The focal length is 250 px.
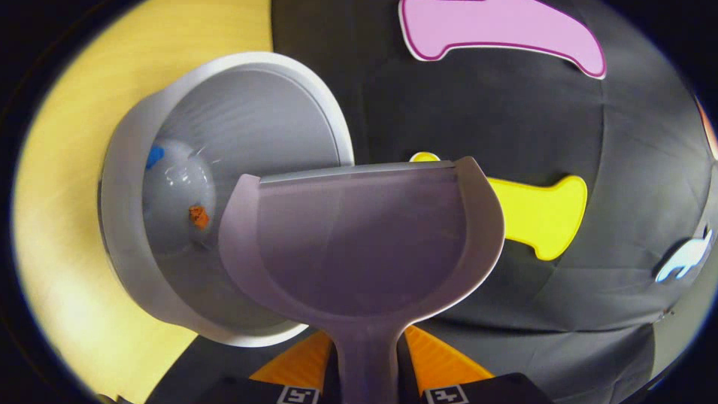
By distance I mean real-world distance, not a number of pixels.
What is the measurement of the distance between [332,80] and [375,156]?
0.19m

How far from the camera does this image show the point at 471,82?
0.983 feet

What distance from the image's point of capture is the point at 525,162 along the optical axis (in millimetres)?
326

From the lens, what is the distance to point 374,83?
36.7 cm

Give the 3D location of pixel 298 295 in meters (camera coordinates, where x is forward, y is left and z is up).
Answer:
(0.156, 0.044, -0.074)

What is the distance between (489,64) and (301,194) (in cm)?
34.7

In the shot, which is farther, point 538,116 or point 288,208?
point 538,116

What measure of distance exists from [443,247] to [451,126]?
10.82 inches

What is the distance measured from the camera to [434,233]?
6.44 inches

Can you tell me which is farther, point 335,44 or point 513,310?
point 513,310

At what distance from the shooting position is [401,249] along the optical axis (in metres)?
0.16

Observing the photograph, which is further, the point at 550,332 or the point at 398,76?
the point at 550,332

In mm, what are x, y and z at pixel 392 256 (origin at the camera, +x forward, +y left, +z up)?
(161, -23, -43)

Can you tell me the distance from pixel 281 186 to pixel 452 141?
0.953 ft

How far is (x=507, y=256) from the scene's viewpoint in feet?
1.38

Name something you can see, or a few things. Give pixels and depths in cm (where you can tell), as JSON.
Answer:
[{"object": "orange scrap", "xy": [198, 217]}, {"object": "white ribbed garbage bin", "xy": [136, 245]}, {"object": "lilac dustpan", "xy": [362, 238], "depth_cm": 17.0}]

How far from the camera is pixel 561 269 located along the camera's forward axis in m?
0.38

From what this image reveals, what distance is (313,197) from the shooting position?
187 mm
